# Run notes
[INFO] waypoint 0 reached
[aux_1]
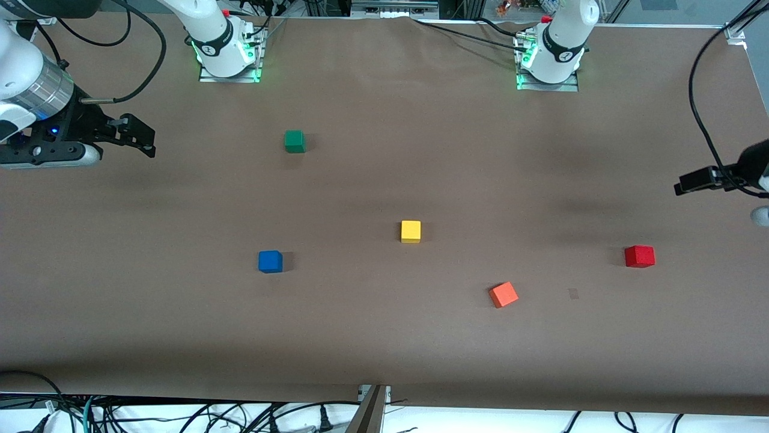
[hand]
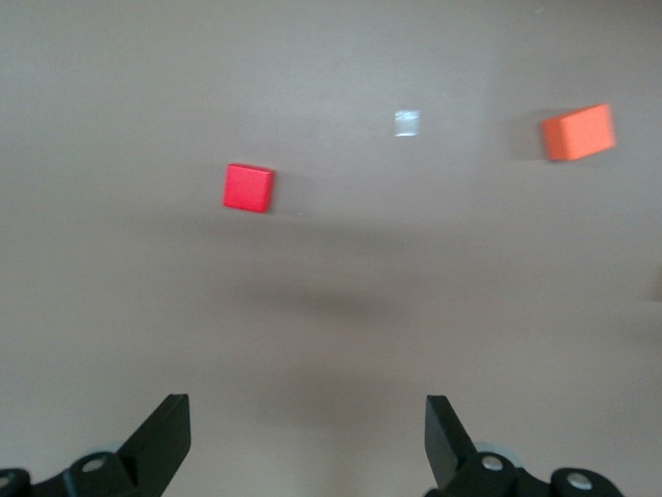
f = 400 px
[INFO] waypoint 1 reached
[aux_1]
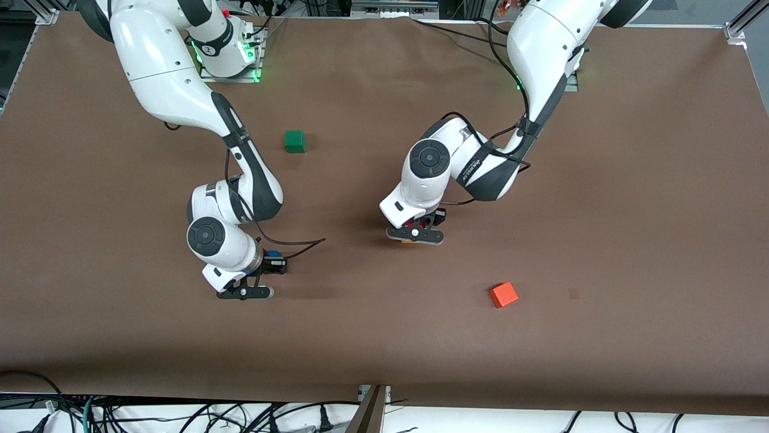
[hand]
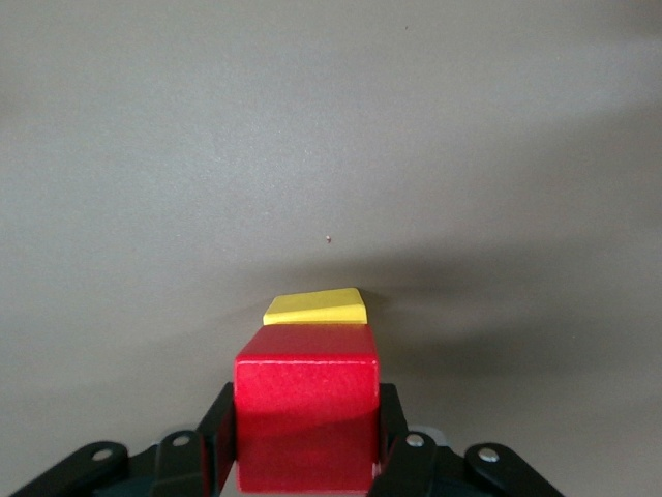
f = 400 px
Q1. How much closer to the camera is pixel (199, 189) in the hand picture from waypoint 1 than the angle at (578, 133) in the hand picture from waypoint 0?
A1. 213 millimetres.

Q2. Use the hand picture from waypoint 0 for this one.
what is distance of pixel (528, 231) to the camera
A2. 518 millimetres.

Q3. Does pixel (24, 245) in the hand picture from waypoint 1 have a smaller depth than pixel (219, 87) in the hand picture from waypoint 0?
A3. Yes.

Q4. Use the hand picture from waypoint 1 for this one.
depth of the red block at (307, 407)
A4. 139 millimetres.

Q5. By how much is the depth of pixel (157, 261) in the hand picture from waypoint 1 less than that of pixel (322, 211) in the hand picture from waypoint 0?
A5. 277 millimetres.

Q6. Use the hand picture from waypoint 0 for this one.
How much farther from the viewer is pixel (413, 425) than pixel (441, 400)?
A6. 438 millimetres.

